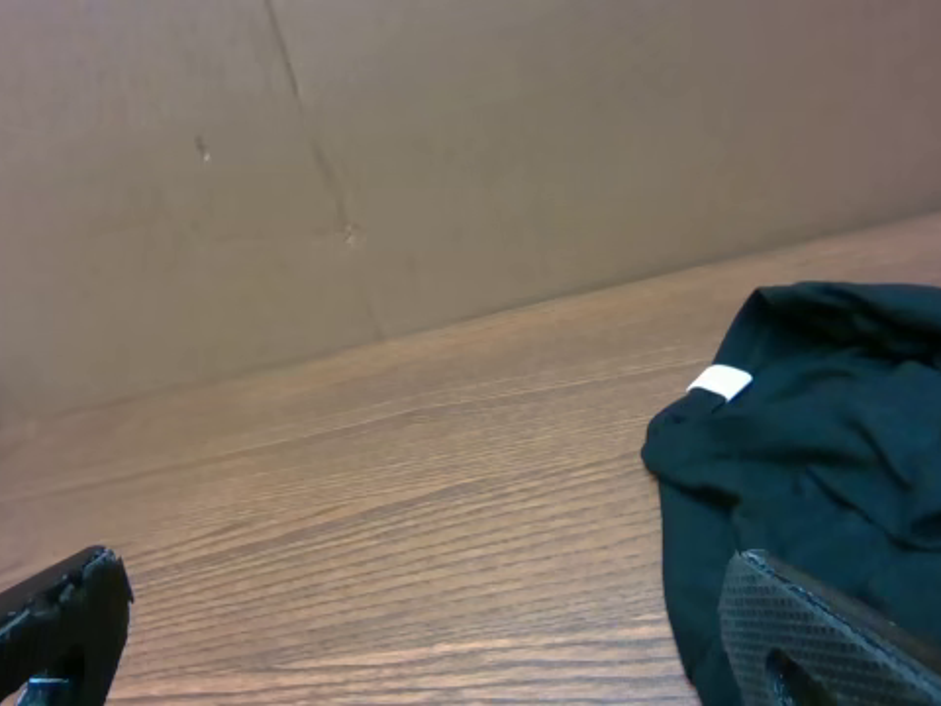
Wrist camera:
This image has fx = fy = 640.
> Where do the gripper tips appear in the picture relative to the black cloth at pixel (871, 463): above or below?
The gripper tips appear below the black cloth at pixel (871, 463) in the picture.
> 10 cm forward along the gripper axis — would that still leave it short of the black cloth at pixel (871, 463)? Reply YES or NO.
YES.
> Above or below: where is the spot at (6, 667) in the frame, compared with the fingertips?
In the frame, the spot at (6, 667) is below the fingertips.
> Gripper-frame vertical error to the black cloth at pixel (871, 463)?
The gripper should go 9.6 cm down.
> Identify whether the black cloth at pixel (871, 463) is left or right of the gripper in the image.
Right, I think.
